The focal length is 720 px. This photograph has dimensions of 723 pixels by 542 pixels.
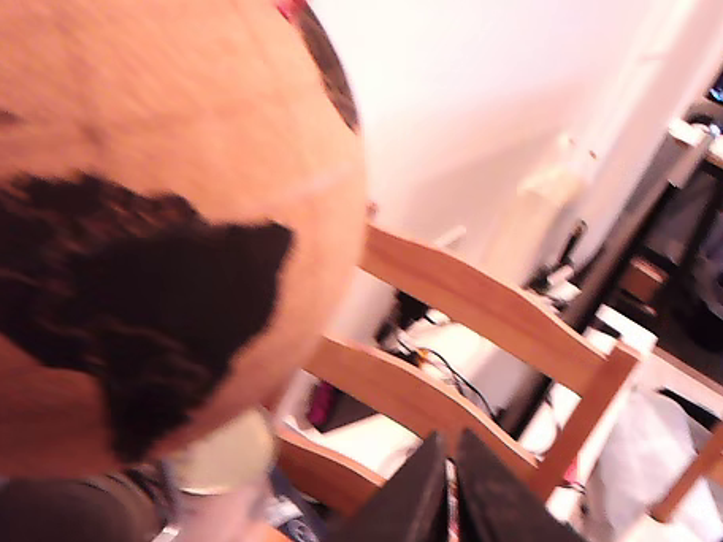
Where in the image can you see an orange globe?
[99,194]

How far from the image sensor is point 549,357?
0.734m

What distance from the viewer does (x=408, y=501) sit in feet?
0.330

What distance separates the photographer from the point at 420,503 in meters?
0.100

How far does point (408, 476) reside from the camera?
110mm

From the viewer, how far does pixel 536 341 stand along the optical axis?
29.06 inches

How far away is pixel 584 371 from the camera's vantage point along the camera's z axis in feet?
2.352
